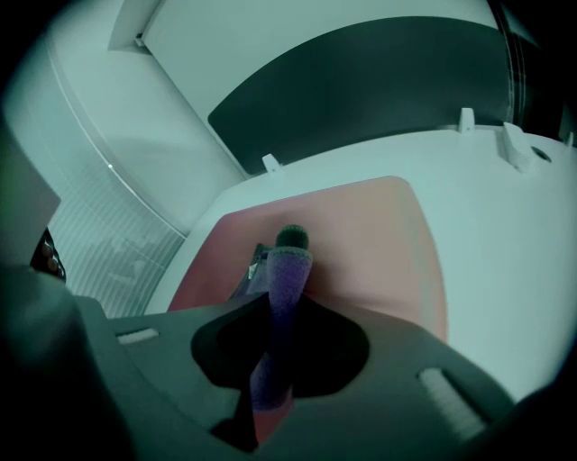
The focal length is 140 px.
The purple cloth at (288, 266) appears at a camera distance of 90 mm.
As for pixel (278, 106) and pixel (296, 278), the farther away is pixel (278, 106).
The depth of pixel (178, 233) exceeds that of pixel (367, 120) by 227 mm.
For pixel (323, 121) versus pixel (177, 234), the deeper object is pixel (177, 234).
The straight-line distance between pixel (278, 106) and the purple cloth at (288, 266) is 366 mm.
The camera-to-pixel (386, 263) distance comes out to 116 mm.
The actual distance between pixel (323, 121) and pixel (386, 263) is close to 330 mm.
